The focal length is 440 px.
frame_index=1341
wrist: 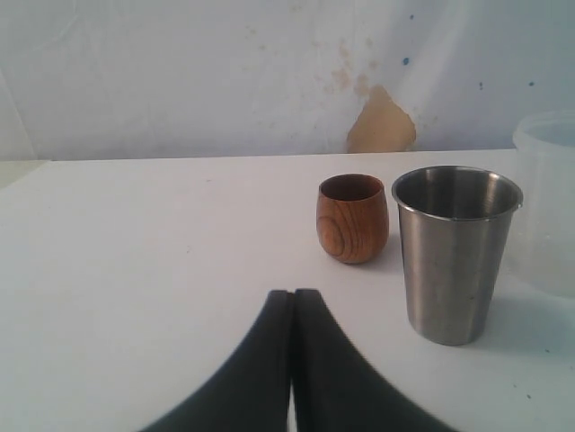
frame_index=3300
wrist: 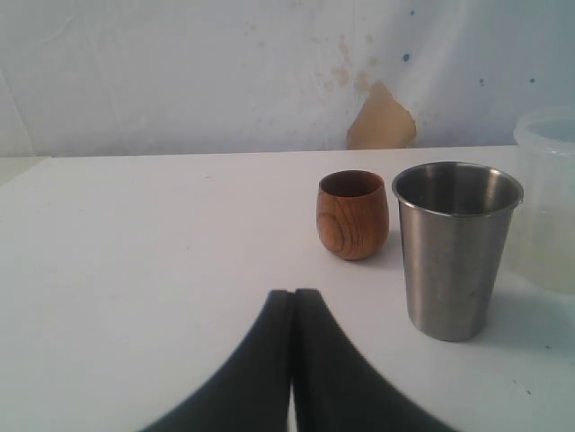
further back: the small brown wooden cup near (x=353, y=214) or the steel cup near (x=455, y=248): the small brown wooden cup
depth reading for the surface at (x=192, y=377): 33.3 centimeters
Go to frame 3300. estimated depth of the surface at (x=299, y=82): 71.2 centimeters
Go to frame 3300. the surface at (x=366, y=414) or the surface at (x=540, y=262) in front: the surface at (x=366, y=414)
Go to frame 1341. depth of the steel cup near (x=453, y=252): 30.4 centimeters
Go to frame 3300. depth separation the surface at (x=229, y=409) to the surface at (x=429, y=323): 27.9 centimeters
